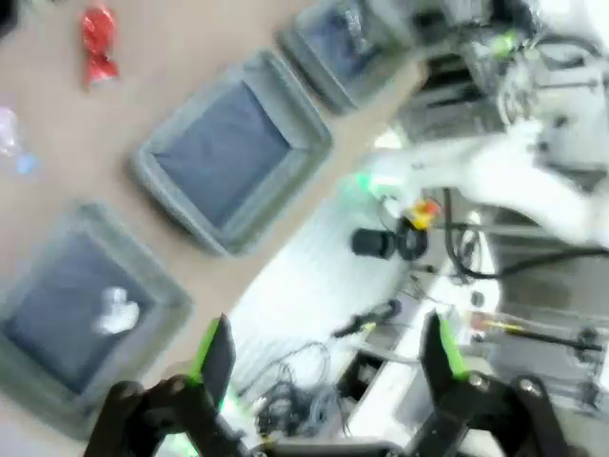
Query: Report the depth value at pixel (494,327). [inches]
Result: 44.9 in.
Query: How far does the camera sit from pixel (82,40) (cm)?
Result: 37.1 cm.
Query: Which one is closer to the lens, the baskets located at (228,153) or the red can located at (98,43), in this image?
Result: The red can.
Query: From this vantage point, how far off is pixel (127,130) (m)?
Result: 0.439 m.
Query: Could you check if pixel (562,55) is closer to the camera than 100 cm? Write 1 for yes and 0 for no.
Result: 0
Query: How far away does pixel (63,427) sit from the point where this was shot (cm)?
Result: 33.2 cm.
